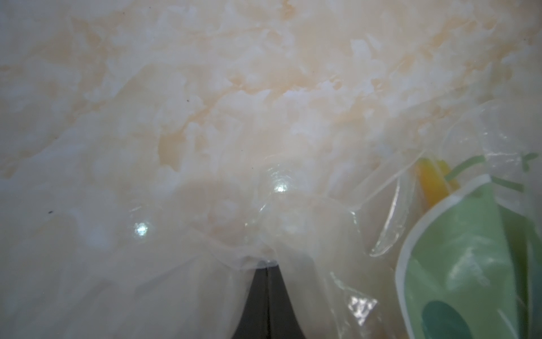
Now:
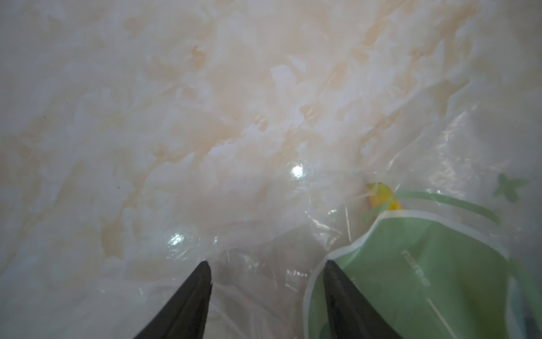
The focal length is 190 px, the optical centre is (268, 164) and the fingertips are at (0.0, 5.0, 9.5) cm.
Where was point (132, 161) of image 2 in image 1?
[207, 80]
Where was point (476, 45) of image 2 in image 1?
[516, 73]
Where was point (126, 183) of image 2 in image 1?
[196, 99]
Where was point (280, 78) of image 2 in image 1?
[358, 50]
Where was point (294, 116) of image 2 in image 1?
[366, 85]
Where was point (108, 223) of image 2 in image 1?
[169, 131]
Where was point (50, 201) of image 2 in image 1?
[111, 94]
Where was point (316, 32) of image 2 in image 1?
[393, 23]
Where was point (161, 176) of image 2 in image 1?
[234, 102]
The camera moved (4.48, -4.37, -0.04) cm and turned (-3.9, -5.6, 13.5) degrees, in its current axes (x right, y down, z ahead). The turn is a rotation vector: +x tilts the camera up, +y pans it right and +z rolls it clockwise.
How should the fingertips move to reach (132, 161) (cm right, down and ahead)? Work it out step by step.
In image 1: (207, 80)
Lens distortion: small
With the camera's turn undone = (207, 80) rotated by (3.9, 5.6, -13.5) degrees = (206, 82)
Parallax in y = 82 - 161 = -79 px
Pixels from centre = 82 - 164 = -82 px
Depth = (focal length * move down - pixels from centre * move ahead) / parallax = (190 * (-4.37) - (-82) * (-0.04)) / (-79) = (-830.3 - 3.28) / (-79) = -833.58 / (-79) = 10.6 cm
Right of the camera = (x - centre x) * depth / focal length = (132 - 268) * 10.6 / 190 = -7.6 cm
Down from the camera = (y - centre y) * depth / focal length = (161 - 164) * 10.6 / 190 = -0.2 cm
From the fingertips = (right, down, depth) - fingertips = (-7.6, -0.2, 10.6) - (0.0, 5.0, 9.5) = (-7.6, -5.2, 1.1) cm
Between the fingers? no
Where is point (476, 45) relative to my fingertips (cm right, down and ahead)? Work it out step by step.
In image 1: (516, 73)
Lens distortion: small
With the camera's turn undone = (516, 73) rotated by (3.9, 5.6, -13.5) degrees = (552, -29)
Parallax in x = 552 - 476 = 76 px
Pixels from centre = 552 - 268 = 284 px
Depth = (focal length * move right - pixels from centre * move ahead) / parallax = (190 * 4.48 - 284 * (-0.04)) / 76 = (851.2 - (-11.36)) / 76 = 862.56 / 76 = 11.3 cm
Right of the camera: about 12.4 cm
Down from the camera: about -6.7 cm
From the fingertips = (right, down, depth) - fingertips = (12.4, -6.7, 11.3) - (0.0, 5.0, 9.5) = (12.4, -11.7, 1.8) cm
Between the fingers? no
